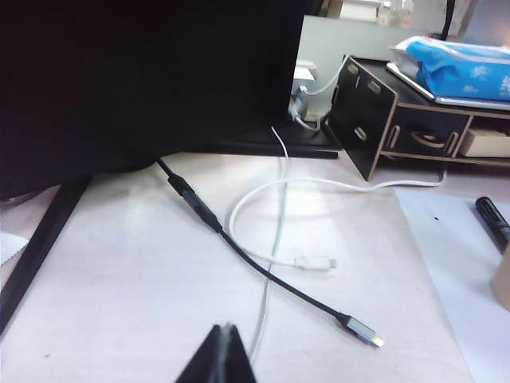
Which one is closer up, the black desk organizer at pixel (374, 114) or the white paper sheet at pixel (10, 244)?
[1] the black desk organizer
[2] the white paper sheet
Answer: 2
